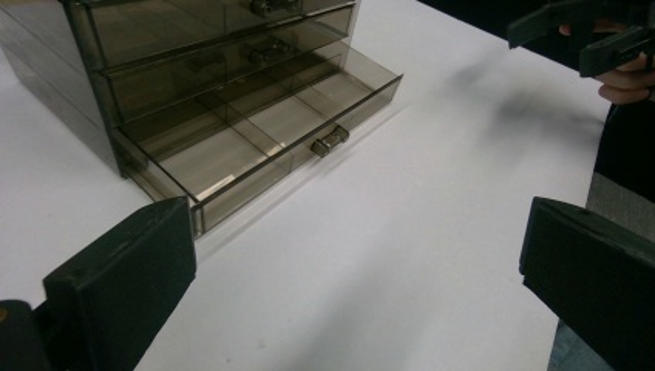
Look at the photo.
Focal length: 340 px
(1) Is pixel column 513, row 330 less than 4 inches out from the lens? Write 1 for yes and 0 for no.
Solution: 0
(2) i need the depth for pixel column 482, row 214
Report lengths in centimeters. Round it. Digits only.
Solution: 25
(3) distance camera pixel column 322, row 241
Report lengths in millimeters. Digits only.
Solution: 208
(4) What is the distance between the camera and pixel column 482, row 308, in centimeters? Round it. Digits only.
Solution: 20
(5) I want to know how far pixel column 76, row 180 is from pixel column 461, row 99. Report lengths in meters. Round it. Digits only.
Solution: 0.35
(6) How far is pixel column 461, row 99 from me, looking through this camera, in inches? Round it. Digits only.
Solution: 14
